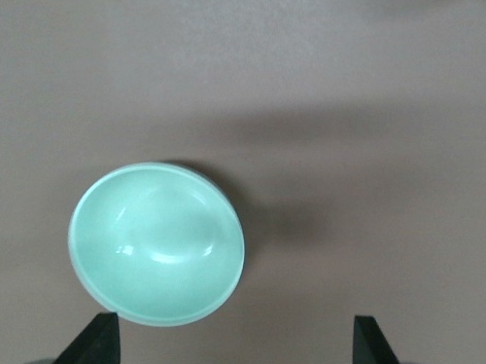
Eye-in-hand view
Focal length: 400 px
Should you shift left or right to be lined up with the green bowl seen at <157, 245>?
Left.
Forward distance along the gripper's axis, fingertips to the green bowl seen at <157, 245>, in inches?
7.6 in.
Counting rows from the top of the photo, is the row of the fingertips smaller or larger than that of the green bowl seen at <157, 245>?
Larger.
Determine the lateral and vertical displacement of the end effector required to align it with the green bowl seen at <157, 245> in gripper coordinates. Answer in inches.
Left: 3.4 in, down: 0.9 in.
